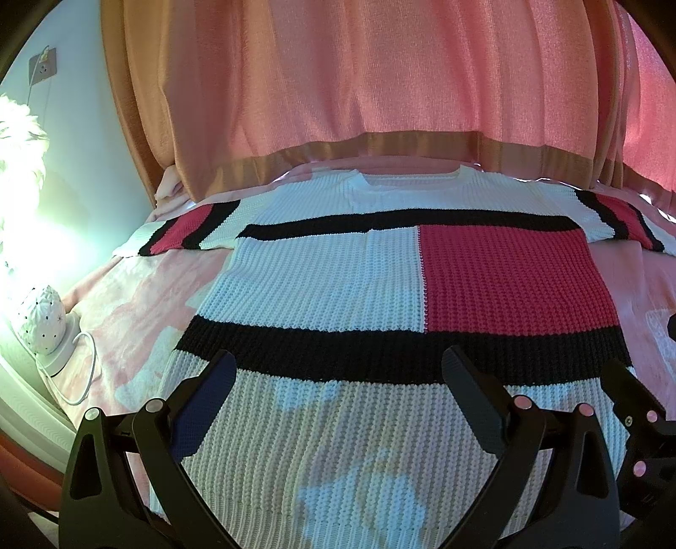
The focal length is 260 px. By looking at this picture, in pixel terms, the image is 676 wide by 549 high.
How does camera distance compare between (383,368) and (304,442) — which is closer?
(304,442)

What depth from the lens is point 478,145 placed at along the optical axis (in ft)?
1.35

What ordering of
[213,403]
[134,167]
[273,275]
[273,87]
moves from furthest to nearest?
[134,167] > [273,87] > [273,275] > [213,403]

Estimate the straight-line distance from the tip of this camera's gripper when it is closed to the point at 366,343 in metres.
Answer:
0.06

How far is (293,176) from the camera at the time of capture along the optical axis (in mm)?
514

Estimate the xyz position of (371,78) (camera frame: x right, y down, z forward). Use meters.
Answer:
(0.063, -0.345, 0.365)

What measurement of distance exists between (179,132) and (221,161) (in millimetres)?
121

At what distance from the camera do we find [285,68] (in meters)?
0.35

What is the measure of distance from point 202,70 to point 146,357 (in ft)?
1.52

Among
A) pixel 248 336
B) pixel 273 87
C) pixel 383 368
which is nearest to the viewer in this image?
pixel 383 368

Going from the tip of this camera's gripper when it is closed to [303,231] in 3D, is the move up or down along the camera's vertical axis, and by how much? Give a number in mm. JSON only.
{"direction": "up", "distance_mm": 88}

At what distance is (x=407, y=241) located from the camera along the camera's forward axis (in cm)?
26.7

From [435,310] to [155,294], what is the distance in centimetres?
32.2

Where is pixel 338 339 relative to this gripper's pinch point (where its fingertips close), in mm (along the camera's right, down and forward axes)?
(2, 12, 55)

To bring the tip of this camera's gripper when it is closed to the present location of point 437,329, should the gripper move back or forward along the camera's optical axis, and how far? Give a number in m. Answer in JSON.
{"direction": "forward", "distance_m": 0.047}

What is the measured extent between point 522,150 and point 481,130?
87 mm

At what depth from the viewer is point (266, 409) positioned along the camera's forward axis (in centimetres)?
15.0

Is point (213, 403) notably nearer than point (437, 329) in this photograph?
Yes

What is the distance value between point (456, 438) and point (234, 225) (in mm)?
384

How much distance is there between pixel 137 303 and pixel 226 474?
266 mm

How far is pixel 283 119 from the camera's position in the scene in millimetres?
422

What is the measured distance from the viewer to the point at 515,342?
15.3cm

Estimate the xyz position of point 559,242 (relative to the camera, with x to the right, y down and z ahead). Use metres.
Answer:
(0.268, -0.039, 0.227)

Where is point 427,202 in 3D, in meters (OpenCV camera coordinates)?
(0.124, -0.097, 0.330)

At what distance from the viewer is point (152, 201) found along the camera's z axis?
1.804 feet

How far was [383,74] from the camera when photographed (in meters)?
0.36
